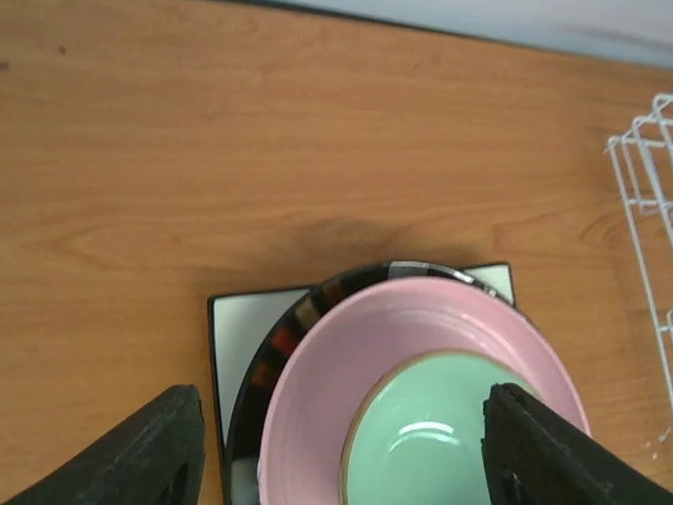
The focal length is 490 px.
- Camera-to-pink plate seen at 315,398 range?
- 26.6 cm
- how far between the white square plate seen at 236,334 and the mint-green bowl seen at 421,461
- 12.2 cm
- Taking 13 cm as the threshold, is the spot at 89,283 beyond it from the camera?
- Yes
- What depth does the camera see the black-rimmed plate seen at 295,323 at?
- 27.2 cm
